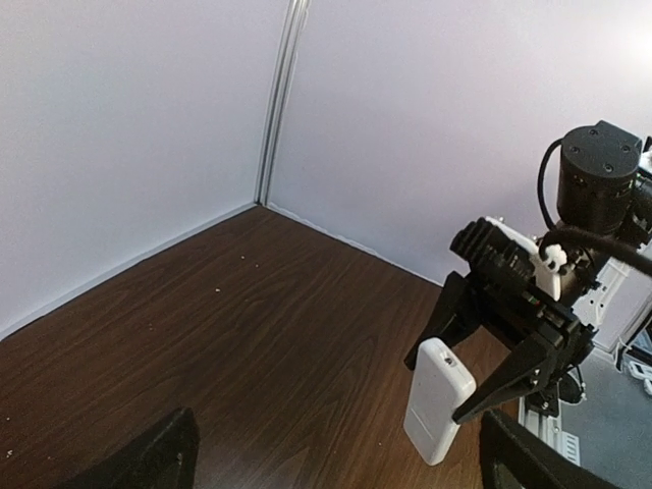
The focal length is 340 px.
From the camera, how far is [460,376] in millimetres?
200

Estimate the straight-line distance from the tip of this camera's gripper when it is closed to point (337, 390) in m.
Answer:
0.376

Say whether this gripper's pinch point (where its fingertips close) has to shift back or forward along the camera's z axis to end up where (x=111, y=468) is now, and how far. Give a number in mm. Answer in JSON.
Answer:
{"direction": "back", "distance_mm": 38}

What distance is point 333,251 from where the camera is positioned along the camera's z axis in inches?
29.67

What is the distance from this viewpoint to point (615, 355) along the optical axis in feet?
2.002

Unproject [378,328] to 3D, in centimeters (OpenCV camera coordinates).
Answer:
(7.5, 12.5, 57.1)

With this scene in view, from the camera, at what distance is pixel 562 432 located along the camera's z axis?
1.401 ft

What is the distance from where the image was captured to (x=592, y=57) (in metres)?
0.460

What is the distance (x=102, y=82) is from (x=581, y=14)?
2.807 feet

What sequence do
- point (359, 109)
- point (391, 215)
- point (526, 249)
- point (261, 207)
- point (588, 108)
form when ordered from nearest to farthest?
point (526, 249), point (588, 108), point (359, 109), point (391, 215), point (261, 207)

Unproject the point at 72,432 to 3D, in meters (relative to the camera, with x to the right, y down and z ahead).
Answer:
(-0.304, 0.206, 0.281)

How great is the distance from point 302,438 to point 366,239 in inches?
21.80

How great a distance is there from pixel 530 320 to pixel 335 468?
283 mm

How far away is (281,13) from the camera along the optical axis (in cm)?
65.6

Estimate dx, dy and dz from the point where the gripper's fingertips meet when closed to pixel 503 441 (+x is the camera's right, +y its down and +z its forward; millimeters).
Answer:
(45, -3, -18)

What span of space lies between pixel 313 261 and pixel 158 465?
63.4 cm

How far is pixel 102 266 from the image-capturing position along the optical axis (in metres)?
0.522

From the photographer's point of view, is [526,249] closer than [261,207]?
Yes

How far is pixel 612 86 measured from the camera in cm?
46.1

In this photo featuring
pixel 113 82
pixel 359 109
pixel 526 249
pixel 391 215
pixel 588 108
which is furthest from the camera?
pixel 391 215

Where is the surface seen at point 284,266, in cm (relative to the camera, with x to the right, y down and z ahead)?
(-9.7, 2.2, 66.5)

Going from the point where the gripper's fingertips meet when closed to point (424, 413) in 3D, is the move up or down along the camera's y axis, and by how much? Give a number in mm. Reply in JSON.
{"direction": "down", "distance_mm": 68}

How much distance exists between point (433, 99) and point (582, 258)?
54.9cm

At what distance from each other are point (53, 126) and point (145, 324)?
1.058ft

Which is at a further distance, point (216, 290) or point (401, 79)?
point (401, 79)

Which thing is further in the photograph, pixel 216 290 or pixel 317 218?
pixel 317 218

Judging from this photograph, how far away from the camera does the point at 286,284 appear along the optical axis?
61.8 centimetres
